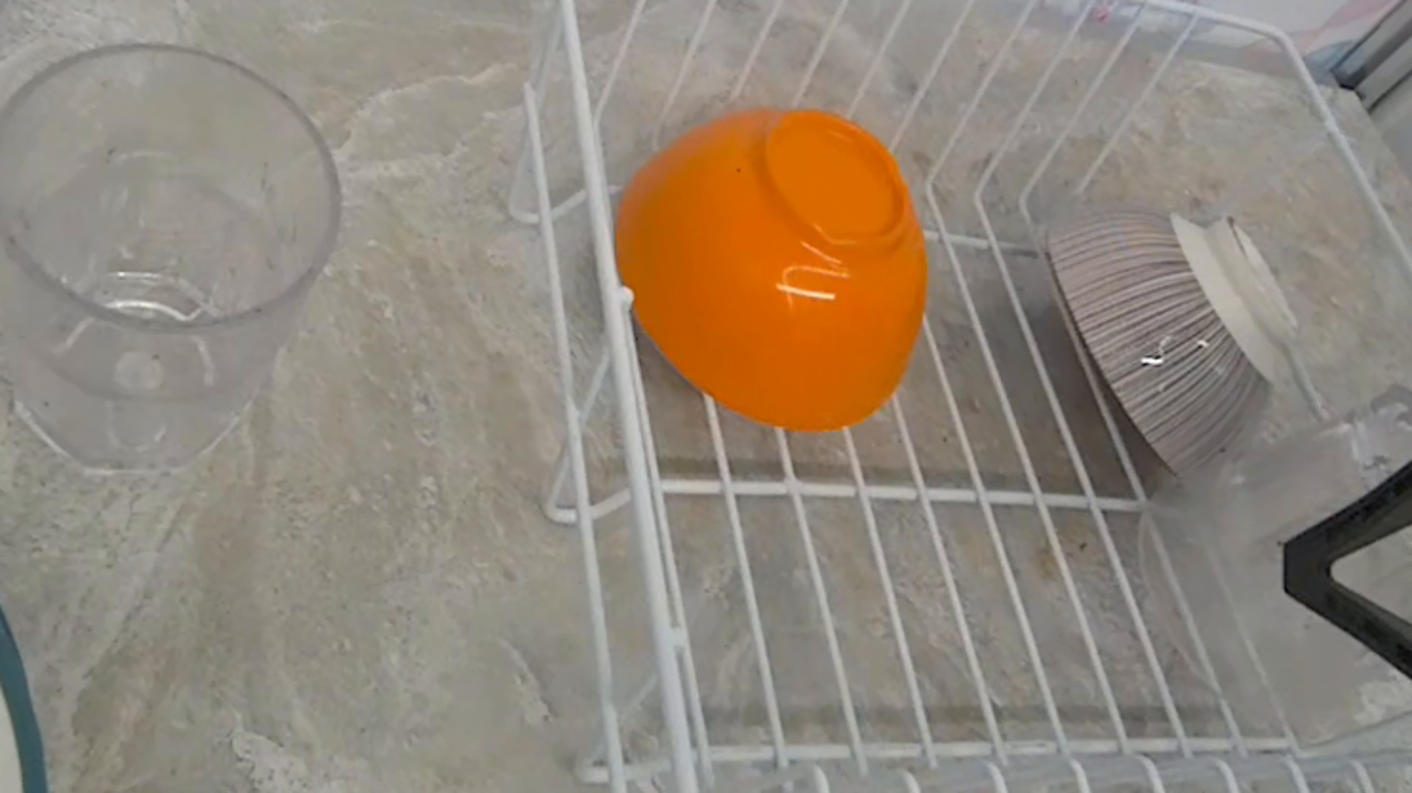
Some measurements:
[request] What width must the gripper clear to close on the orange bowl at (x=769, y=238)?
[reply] Probably around 9.8 centimetres.
